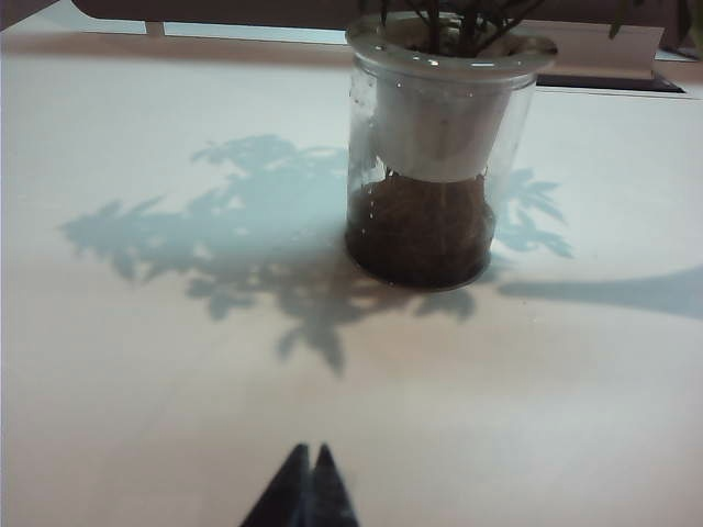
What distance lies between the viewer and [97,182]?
402 millimetres

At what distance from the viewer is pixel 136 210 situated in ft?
1.230

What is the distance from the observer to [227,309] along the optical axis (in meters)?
0.298

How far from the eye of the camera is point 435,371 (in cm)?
26.9

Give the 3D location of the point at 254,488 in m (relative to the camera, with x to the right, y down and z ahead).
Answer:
(-0.046, 0.096, 0.215)

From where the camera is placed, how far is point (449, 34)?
0.279 metres

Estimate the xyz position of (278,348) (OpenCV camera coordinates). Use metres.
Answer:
(-0.046, 0.046, 0.276)

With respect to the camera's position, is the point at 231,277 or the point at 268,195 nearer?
the point at 231,277

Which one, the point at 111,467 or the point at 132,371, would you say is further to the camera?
the point at 132,371

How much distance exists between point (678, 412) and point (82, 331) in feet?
1.050

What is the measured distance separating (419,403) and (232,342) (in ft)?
0.353

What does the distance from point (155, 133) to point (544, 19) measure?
0.514 meters

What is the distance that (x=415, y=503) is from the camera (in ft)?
0.700

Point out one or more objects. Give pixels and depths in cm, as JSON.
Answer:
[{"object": "potted plant", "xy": [434, 166], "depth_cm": 28.0}]

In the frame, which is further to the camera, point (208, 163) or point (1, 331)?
point (208, 163)

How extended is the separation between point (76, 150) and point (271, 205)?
19.6 cm

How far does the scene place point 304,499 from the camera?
8.8 centimetres

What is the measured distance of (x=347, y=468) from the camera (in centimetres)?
22.4
